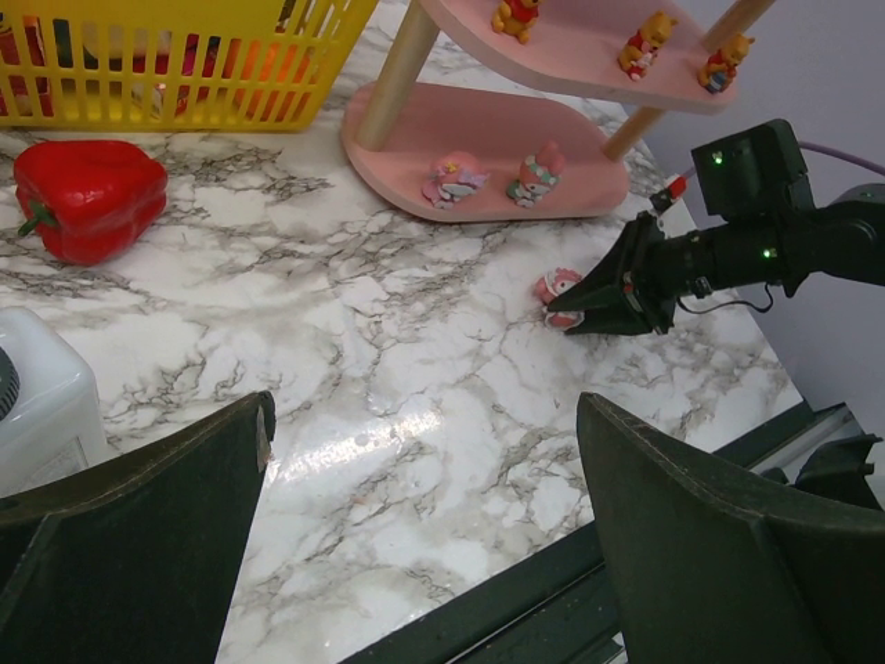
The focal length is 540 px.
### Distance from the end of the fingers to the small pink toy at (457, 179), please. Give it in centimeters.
37.7 cm

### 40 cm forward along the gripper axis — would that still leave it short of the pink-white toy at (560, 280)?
no

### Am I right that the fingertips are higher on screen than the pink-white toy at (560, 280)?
no

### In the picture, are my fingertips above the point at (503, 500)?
yes

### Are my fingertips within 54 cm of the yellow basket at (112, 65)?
yes

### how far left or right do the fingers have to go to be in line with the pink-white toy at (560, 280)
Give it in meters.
0.126 m right

